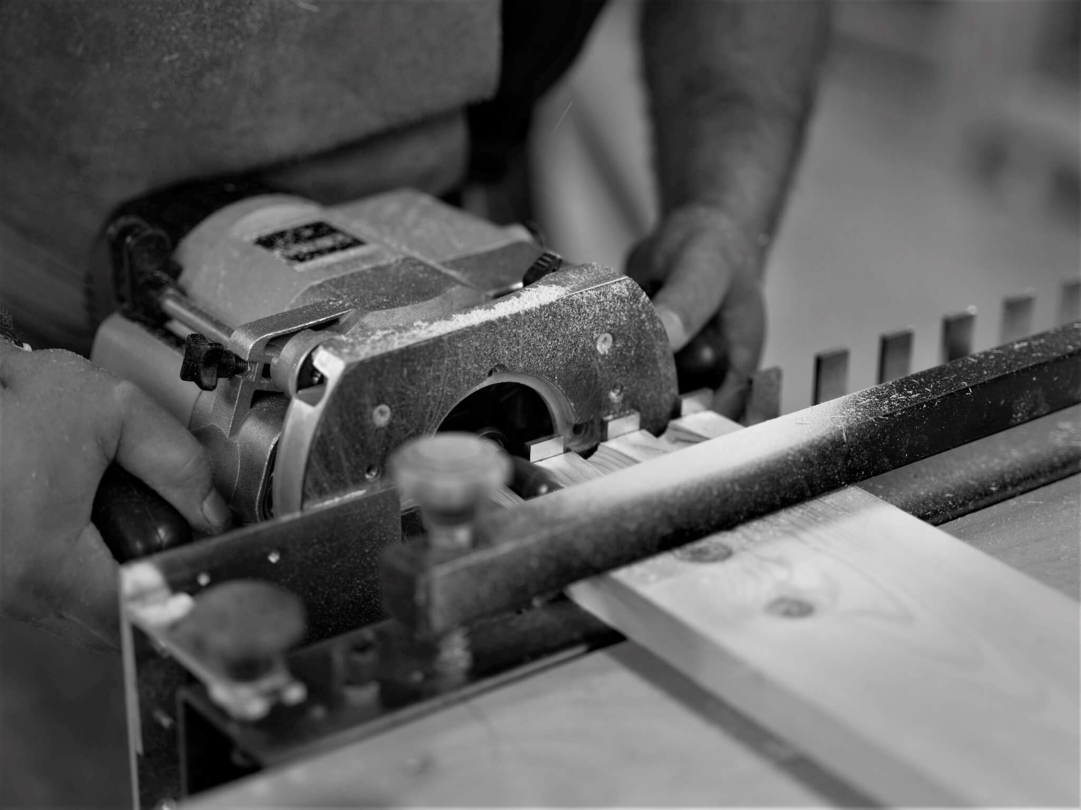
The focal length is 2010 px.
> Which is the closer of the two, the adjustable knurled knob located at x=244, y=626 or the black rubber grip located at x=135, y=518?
the adjustable knurled knob
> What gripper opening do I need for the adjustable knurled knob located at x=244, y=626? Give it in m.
about 0.044 m
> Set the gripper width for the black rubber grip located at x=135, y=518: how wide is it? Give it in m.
about 0.041 m
